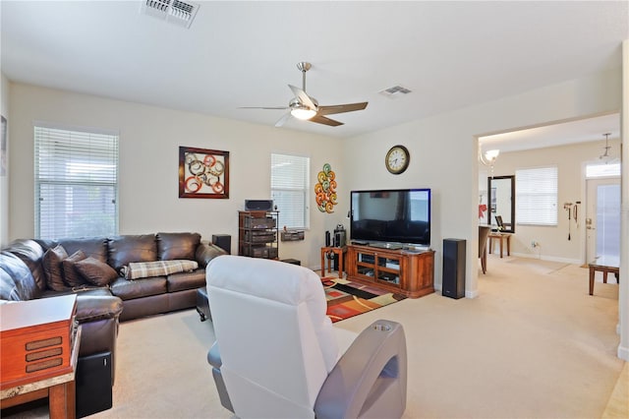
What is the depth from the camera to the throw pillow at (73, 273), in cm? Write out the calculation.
Opposite edges: (76, 251), (75, 287)
Actual size across the view ≈ 37.1 cm
Size in the image = √((76 − 75)² + (287 − 251)²) = 36 px
Focal length ≈ 300 px
Depth = focal length × actual size ÷ size in the image = 300 × 37.1 ÷ 36 = 309.2 cm
